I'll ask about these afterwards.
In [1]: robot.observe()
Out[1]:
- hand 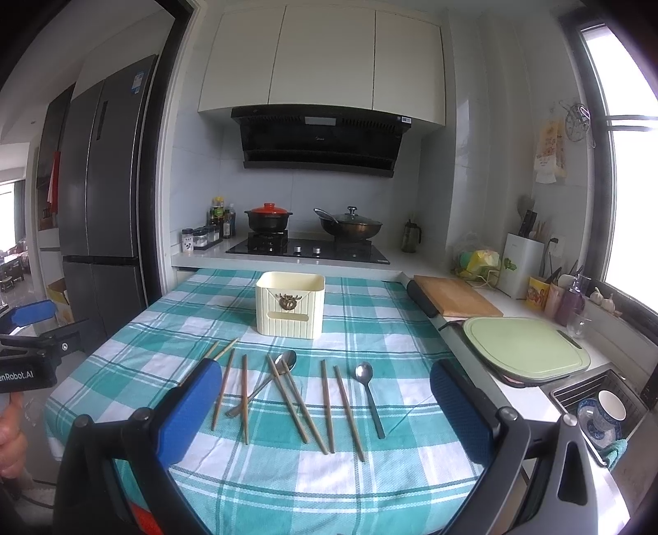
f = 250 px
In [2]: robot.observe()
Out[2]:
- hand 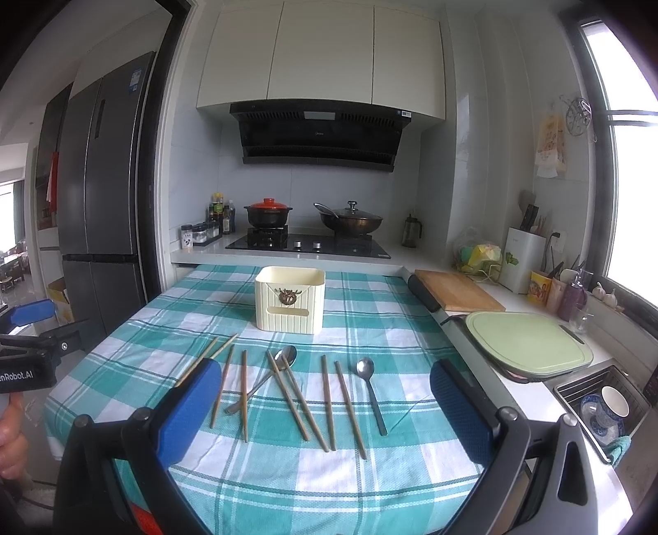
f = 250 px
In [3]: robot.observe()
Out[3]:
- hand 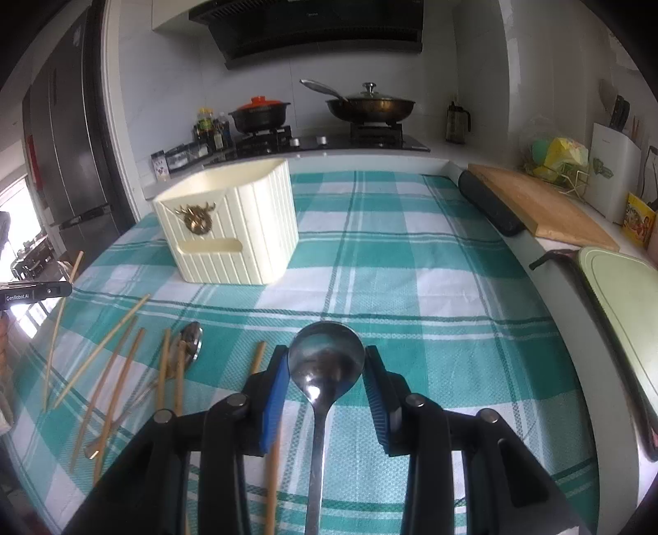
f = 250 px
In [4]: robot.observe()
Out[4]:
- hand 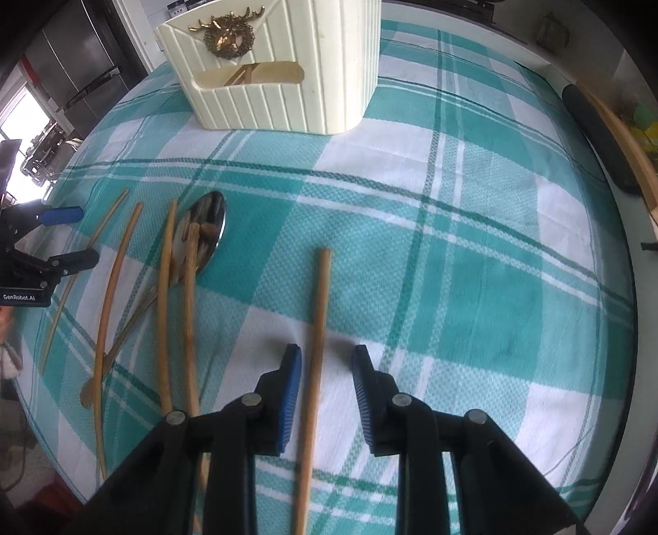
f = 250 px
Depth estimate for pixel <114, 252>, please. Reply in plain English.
From the viewpoint of this photo, pixel <114, 252> is 6.2 inches away.

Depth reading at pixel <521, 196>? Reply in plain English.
The camera is separated from pixel <521, 196> by 5.8 inches.

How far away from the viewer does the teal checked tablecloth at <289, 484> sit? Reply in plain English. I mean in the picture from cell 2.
The teal checked tablecloth at <289, 484> lies at roughly 9.4 inches from the camera.

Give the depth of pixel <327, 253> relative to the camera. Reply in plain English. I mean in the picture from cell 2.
Measured from the camera, pixel <327, 253> is 43.5 inches away.

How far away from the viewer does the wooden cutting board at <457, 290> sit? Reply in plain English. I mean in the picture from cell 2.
The photo places the wooden cutting board at <457, 290> at a depth of 28.5 inches.

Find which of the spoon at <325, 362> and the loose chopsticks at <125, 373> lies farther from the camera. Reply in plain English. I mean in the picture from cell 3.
Of the spoon at <325, 362> and the loose chopsticks at <125, 373>, the one with the larger depth is the loose chopsticks.

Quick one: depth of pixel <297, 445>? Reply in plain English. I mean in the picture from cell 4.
Pixel <297, 445> sits 4.4 inches from the camera.

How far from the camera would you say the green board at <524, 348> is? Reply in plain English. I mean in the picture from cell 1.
From the lens, the green board at <524, 348> is about 17.6 inches away.

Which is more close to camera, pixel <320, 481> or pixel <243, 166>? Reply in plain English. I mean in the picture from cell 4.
The nearer to the camera, of pixel <320, 481> and pixel <243, 166>, is pixel <320, 481>.

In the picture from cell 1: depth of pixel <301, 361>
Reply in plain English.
The distance between the lens and pixel <301, 361> is 20.5 inches.

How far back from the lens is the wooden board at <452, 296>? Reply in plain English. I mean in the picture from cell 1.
The camera is separated from the wooden board at <452, 296> by 28.3 inches.

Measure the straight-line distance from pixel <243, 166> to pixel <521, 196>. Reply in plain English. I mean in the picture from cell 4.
The straight-line distance between pixel <243, 166> and pixel <521, 196> is 8.6 inches.

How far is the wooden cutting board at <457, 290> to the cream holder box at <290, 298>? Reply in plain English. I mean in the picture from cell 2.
As the crow flies, the wooden cutting board at <457, 290> to the cream holder box at <290, 298> is 20.6 inches.

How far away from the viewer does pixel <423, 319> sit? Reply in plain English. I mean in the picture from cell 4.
The scene depth at pixel <423, 319> is 5.0 inches.

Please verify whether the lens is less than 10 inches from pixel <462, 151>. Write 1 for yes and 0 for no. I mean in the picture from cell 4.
1

